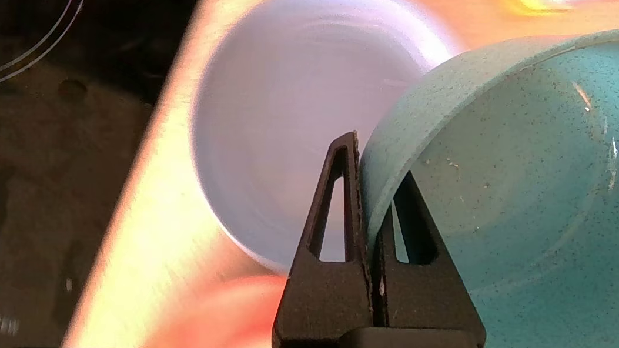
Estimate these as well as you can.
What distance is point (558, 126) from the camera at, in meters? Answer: 0.136 meters
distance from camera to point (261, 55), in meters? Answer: 0.244 meters
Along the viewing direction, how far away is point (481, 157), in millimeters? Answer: 143 millimeters
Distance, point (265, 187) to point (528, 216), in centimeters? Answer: 15.2 centimeters
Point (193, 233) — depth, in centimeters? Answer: 25.0 centimeters
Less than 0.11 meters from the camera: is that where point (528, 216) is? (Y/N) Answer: N
